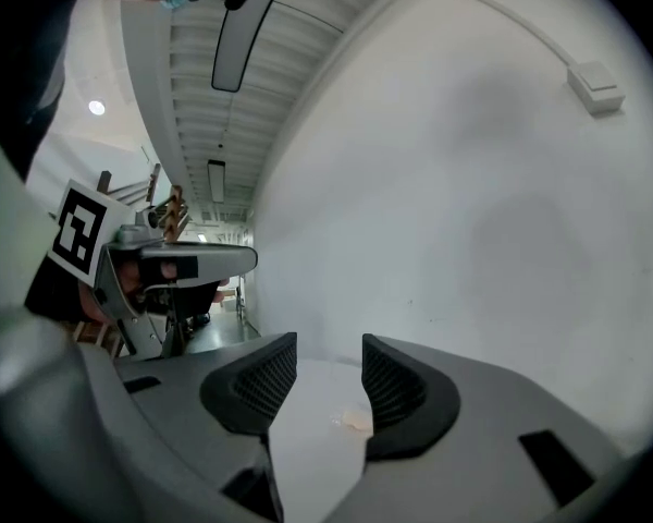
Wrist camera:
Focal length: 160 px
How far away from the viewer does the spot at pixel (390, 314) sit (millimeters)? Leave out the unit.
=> 436
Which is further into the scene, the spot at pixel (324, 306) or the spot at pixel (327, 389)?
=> spot at pixel (324, 306)
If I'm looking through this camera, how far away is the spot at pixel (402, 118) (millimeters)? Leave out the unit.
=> 345
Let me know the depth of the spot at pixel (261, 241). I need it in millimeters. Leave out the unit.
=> 1878
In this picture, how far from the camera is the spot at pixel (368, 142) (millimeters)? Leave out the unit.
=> 461
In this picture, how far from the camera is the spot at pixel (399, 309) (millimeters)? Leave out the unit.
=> 408
